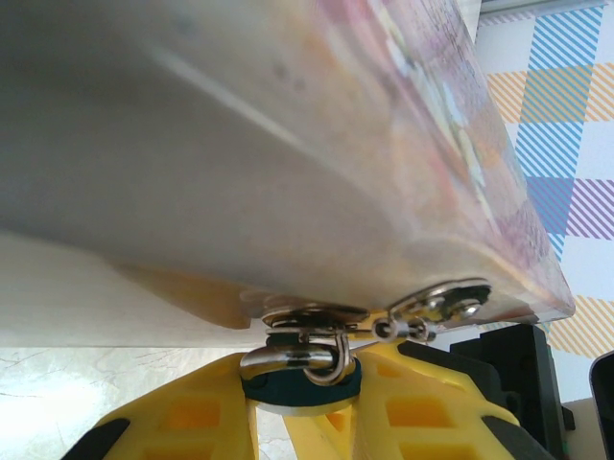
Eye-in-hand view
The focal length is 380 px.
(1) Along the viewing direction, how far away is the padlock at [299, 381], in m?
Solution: Maybe 0.078 metres.
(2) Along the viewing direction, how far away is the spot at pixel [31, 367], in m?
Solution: Maybe 0.153 metres.
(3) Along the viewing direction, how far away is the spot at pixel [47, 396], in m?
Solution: Maybe 0.160 metres.
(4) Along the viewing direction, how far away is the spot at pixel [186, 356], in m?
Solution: Maybe 0.217 metres.
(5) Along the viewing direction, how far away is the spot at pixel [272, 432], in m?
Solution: Maybe 0.299 metres.
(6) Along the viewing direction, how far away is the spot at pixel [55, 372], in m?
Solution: Maybe 0.160 metres.
